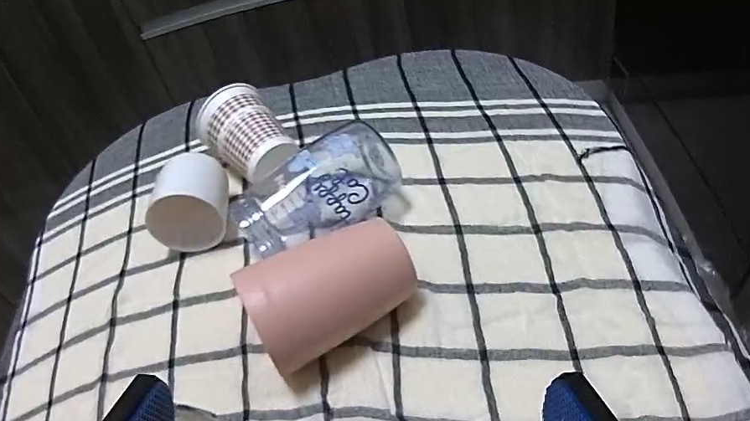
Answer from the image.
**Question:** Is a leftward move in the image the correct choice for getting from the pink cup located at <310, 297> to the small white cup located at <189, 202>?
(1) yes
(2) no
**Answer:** 1

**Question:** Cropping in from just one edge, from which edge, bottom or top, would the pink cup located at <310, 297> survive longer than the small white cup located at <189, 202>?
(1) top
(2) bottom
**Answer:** 1

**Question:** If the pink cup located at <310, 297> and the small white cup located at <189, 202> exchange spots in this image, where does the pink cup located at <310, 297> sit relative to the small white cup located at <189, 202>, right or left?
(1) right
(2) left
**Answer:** 2

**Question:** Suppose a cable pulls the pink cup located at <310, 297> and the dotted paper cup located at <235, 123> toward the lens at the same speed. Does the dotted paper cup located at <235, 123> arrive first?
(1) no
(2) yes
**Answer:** 1

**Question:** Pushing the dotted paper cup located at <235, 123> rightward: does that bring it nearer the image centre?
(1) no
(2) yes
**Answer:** 2

